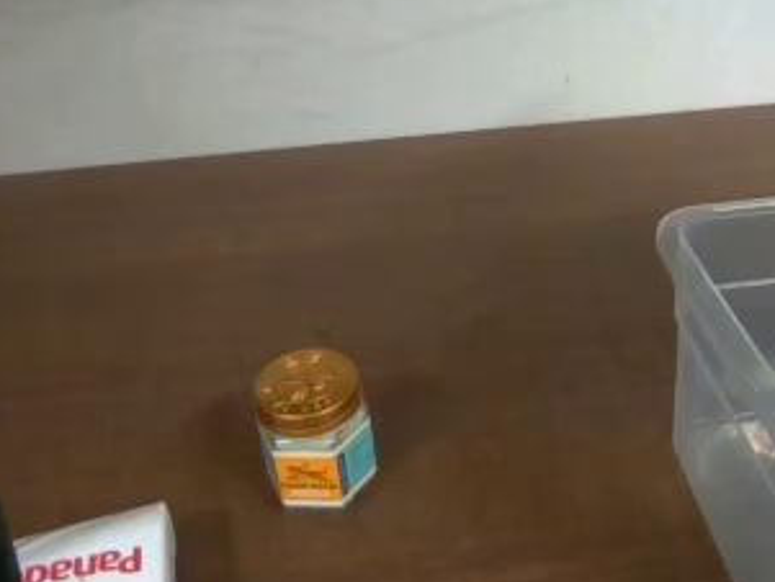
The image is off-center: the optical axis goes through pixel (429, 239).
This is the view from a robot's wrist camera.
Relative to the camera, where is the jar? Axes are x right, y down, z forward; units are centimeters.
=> [-4.3, 5.3, 29.9]
